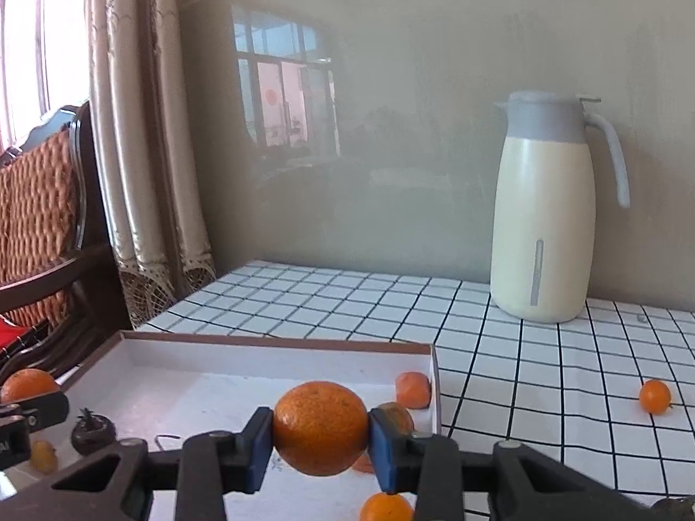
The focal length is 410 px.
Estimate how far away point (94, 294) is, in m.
0.755
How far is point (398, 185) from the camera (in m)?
0.569
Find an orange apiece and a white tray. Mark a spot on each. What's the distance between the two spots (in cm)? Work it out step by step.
Orange apiece: at (321, 428), depth ≈ 12.5 cm
White tray: at (277, 345), depth ≈ 37.2 cm
Gap in the image plane ≈ 4.2 cm
Depth gap = 37.2 - 12.5 = 24.7 cm
Straight-line distance = √(gap in the image plane² + depth gap²) = √(4.2² + 24.7²) = 25.1 cm
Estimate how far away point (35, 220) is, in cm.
80.9
